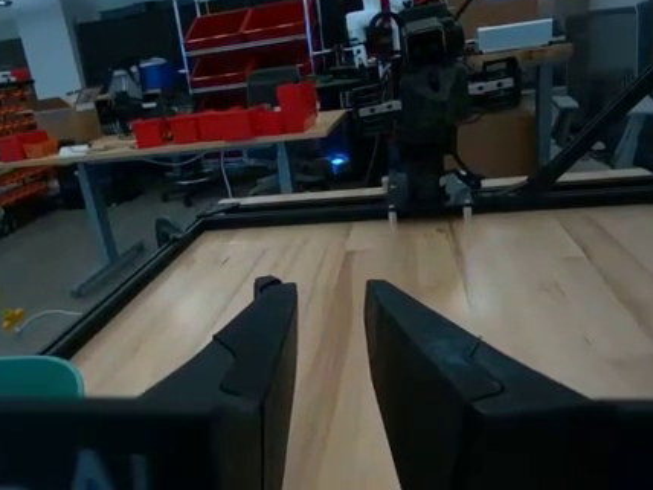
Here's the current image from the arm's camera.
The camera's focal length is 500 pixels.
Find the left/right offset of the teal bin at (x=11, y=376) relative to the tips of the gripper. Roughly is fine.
Left: 17 centimeters.
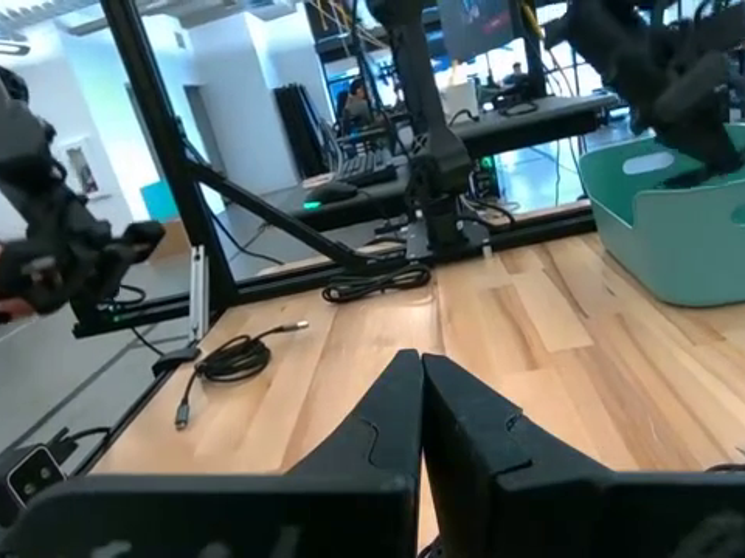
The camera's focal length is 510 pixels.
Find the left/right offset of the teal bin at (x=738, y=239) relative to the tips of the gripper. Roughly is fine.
Right: 28 centimeters.
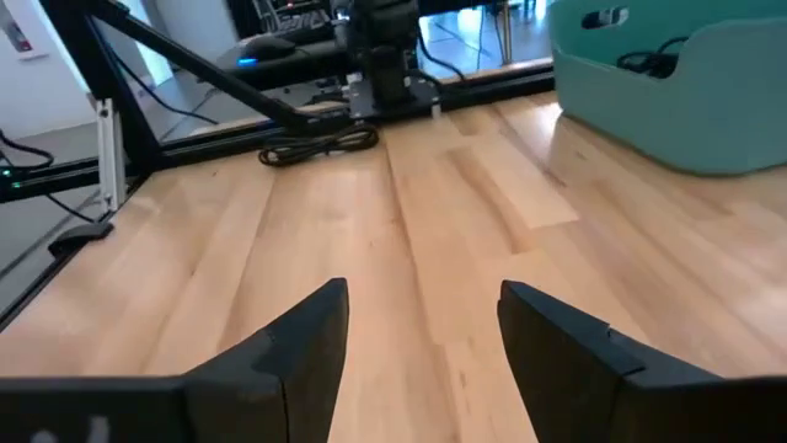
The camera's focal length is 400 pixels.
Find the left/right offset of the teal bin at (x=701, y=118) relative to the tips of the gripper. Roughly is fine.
Right: 21 centimeters.
